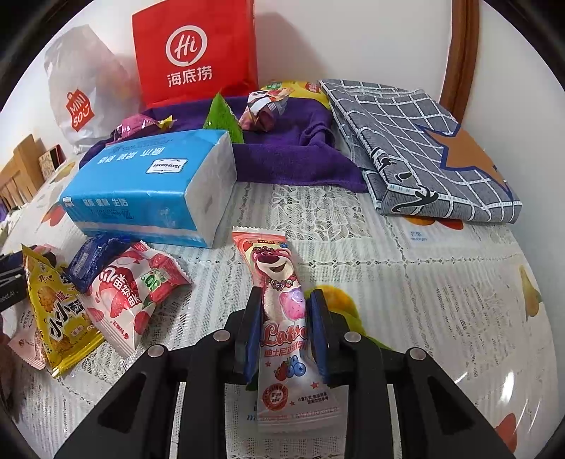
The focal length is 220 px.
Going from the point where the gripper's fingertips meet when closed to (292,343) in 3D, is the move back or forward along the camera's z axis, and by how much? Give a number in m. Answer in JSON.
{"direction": "back", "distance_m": 0.035}

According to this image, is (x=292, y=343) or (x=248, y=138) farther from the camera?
(x=248, y=138)

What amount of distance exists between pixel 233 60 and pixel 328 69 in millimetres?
212

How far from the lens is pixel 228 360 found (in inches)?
2.67

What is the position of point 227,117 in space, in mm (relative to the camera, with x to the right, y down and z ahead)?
(-63, -132, 202)

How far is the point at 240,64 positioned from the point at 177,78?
0.124 m

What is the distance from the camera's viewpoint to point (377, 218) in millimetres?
172

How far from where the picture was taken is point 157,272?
0.384 feet

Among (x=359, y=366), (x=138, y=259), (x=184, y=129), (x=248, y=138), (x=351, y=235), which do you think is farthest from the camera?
(x=184, y=129)

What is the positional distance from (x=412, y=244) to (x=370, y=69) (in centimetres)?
42.9

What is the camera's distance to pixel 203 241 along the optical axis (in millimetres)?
138

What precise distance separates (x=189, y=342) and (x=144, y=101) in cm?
45.5

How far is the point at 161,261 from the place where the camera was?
0.417 feet

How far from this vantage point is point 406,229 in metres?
0.164

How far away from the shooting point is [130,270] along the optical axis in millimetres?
110

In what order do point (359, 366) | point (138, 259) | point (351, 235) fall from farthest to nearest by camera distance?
point (351, 235)
point (138, 259)
point (359, 366)

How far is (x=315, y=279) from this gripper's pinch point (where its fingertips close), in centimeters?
2.2

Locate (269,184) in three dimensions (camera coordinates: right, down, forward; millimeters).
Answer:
(-16, -52, 196)

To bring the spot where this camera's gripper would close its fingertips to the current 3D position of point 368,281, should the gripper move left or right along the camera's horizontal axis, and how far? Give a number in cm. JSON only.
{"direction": "right", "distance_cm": 5.2}

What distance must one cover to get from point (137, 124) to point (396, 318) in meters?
0.325

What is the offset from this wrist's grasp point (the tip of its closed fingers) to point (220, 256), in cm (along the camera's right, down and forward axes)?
(-4.6, -2.5, 1.4)

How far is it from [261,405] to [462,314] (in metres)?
0.145

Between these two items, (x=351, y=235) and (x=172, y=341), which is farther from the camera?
(x=351, y=235)

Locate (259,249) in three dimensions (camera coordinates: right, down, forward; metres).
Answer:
(-0.016, 0.006, 0.127)

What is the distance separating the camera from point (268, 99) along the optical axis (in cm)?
22.2

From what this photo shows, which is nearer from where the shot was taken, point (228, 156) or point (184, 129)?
point (228, 156)

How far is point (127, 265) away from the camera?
113 millimetres
